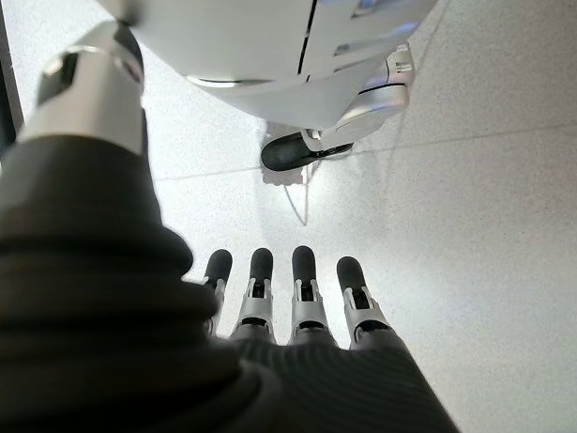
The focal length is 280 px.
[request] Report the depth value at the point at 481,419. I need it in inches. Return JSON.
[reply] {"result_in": 20}
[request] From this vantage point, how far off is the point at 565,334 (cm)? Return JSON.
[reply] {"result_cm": 46}
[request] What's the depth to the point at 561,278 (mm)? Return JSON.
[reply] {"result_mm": 447}
